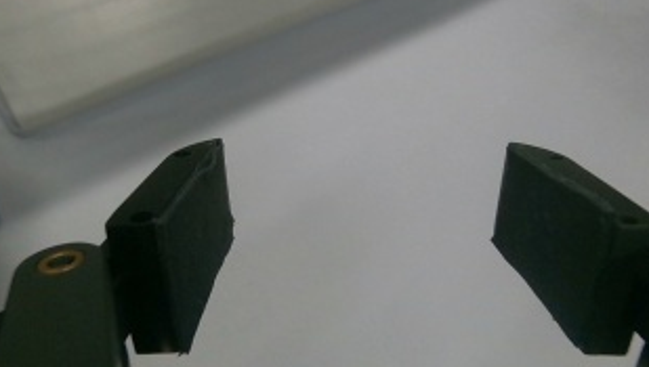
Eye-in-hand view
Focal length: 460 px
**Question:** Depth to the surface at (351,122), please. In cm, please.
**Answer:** Looks like 26.8 cm.

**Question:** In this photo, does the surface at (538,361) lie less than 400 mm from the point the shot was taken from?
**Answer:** Yes.

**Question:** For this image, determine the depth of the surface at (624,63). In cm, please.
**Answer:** I'd estimate 32.7 cm.

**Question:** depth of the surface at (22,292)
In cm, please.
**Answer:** Somewhere near 6.7 cm.

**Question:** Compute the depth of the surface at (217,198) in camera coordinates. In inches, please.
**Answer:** The camera is 3.9 in from the surface at (217,198).

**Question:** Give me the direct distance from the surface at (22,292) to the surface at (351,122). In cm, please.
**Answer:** About 21.6 cm.

